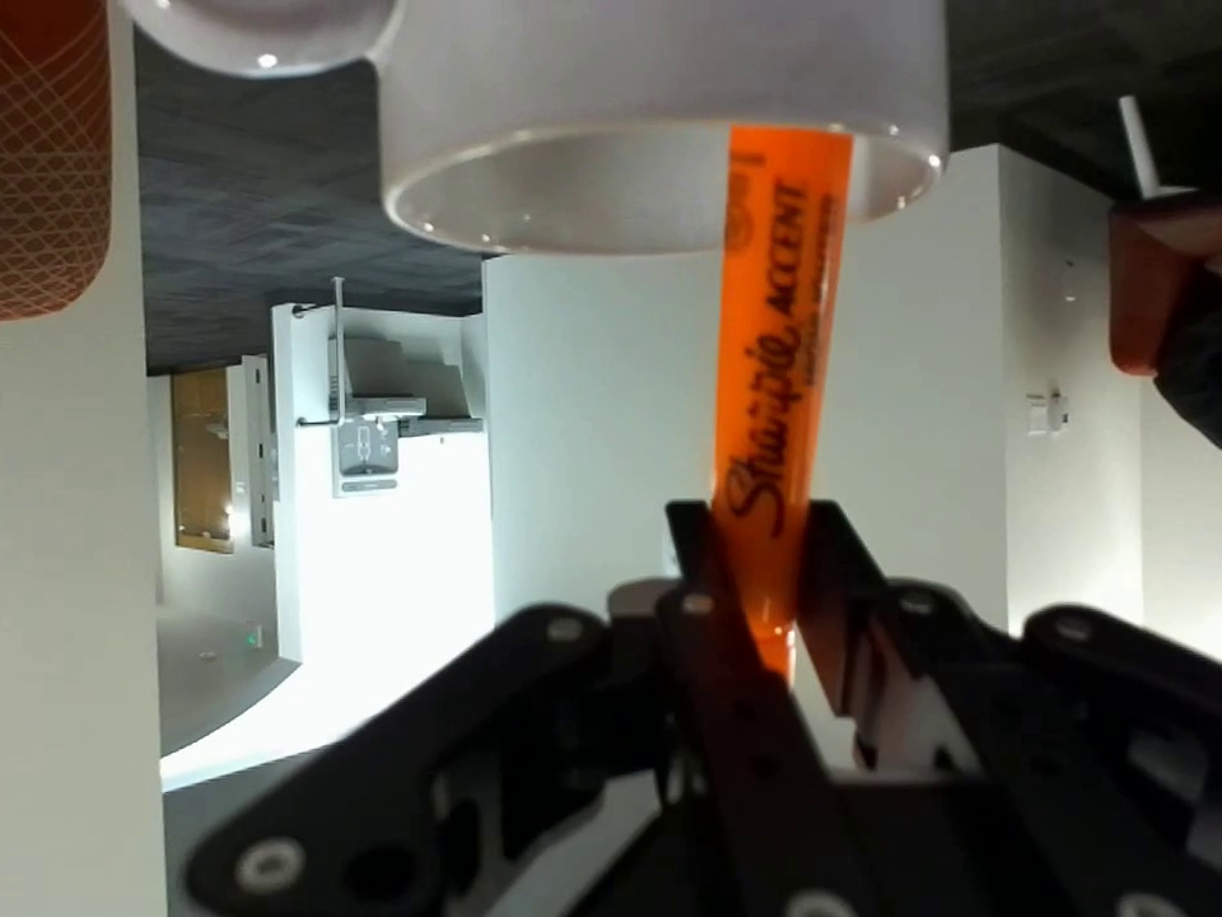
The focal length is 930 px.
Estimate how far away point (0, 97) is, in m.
0.66
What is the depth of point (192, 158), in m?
3.05
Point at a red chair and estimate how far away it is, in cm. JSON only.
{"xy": [1139, 294], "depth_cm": 281.4}
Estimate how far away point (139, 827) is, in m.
0.93
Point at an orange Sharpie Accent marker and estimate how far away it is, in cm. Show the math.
Location: (779, 331)
Edge pixels: (717, 394), (820, 405)
Size in the image = √((820 - 717)² + (405 - 394)²) = 104 px
True size ≈ 1.6 cm
Distance = focal length · true size / size in the image = 930 · 1.6 / 104 = 14.3 cm
